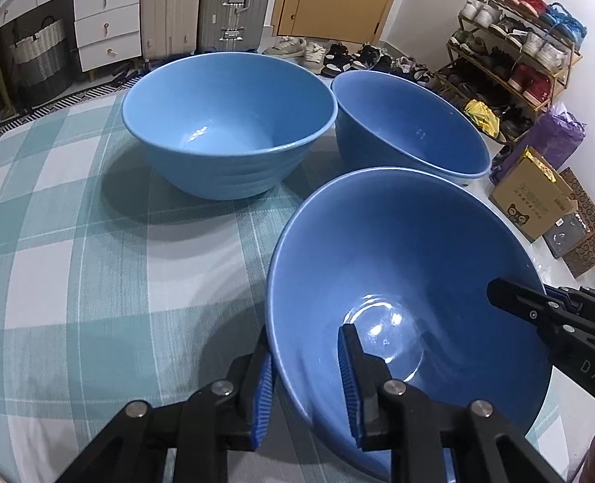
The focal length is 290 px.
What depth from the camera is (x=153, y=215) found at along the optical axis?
0.738 ft

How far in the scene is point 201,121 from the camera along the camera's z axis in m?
0.262

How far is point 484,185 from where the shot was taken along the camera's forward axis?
45.23 inches

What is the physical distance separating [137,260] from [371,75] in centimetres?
29.0

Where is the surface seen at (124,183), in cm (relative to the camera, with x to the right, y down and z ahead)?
(-16.5, -5.7, 23.8)

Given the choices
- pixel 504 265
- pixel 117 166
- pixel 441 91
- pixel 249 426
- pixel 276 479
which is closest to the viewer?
pixel 249 426

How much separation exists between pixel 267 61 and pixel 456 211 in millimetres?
217

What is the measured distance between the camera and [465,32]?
1101mm

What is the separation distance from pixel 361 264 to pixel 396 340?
0.192 ft

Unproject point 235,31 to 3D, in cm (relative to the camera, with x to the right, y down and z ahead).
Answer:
(-32.9, -109.8, 119.4)

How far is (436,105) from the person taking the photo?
11.06 inches

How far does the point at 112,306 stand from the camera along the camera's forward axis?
0.176m

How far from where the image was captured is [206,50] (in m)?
1.240

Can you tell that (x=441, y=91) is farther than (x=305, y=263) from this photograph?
Yes

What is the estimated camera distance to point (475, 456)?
0.154ft

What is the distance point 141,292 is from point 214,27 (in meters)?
1.511

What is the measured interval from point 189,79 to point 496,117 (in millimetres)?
1177

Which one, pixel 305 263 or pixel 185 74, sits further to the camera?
pixel 185 74

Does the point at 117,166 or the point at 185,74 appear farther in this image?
the point at 117,166

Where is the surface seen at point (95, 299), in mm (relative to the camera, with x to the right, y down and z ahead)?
(-152, 41, 176)

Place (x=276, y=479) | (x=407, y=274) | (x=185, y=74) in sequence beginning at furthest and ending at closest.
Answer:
1. (x=185, y=74)
2. (x=407, y=274)
3. (x=276, y=479)

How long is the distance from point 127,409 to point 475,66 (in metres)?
1.942

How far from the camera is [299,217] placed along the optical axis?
134mm
